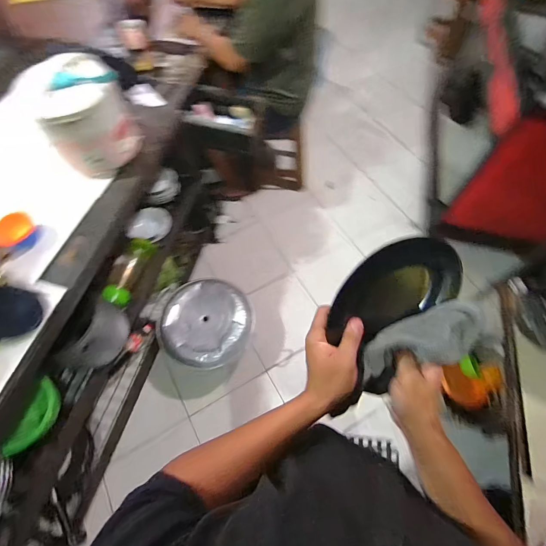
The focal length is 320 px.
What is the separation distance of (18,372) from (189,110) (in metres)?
1.277

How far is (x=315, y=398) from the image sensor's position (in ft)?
1.266

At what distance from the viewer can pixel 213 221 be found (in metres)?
1.838

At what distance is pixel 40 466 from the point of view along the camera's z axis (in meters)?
1.171

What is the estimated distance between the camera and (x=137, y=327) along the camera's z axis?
5.046 feet

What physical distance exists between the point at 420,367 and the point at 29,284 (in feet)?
3.173

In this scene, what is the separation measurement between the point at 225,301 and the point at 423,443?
1.175 metres

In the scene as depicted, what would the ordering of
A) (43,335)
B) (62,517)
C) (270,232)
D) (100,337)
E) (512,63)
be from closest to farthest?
(43,335)
(100,337)
(62,517)
(512,63)
(270,232)

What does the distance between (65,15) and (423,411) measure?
232.9cm

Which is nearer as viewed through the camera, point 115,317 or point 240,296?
point 115,317

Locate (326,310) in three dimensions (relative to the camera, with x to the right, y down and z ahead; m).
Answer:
(0.069, 0.048, 0.410)

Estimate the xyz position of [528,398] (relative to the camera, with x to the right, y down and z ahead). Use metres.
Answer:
(0.734, 0.360, 0.912)

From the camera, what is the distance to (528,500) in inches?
32.20

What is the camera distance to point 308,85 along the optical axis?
167.9 cm

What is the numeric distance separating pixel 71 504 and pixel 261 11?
217.7 centimetres

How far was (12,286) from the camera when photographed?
858 millimetres

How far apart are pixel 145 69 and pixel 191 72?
0.676 feet

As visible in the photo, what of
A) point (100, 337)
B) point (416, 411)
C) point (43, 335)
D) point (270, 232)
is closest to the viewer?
point (416, 411)

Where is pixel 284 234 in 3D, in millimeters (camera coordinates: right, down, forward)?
(76, -256, 2088)

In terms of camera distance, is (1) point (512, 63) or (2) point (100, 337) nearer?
(2) point (100, 337)

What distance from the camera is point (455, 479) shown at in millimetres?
366

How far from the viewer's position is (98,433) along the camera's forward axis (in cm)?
148.0
